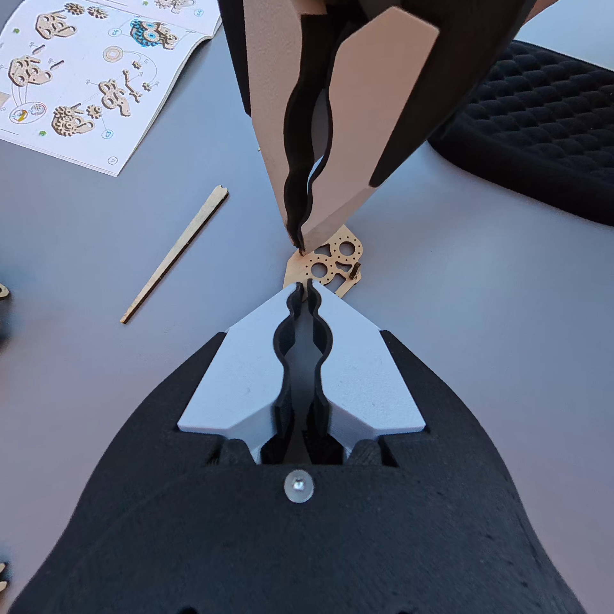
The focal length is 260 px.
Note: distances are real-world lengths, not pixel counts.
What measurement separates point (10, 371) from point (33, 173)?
0.131 m

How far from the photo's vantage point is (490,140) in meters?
0.172

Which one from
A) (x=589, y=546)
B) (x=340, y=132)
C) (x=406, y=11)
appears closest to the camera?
(x=406, y=11)

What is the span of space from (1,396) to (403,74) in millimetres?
222

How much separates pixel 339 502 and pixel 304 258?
131 mm

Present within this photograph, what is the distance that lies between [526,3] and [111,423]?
0.668 feet

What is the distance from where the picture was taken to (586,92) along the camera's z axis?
18.9 centimetres

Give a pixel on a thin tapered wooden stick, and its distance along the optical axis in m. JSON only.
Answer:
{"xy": [176, 254], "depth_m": 0.157}

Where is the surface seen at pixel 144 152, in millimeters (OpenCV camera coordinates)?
(-114, -109, 181)

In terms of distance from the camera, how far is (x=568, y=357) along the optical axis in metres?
0.151

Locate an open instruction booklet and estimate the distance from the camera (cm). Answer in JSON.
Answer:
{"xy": [82, 73], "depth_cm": 19.4}

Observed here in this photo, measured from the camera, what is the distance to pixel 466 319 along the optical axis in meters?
0.156

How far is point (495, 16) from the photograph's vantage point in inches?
2.10

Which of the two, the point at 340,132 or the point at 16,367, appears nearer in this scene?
the point at 340,132

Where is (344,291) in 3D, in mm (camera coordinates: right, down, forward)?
(23, -10, 156)

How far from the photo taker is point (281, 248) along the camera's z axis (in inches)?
6.47

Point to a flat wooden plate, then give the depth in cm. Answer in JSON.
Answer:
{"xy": [327, 265], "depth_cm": 16.0}

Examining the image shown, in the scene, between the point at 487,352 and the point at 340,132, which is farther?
the point at 487,352

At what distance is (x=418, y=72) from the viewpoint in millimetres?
66

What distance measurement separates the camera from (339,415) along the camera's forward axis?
6.8 centimetres
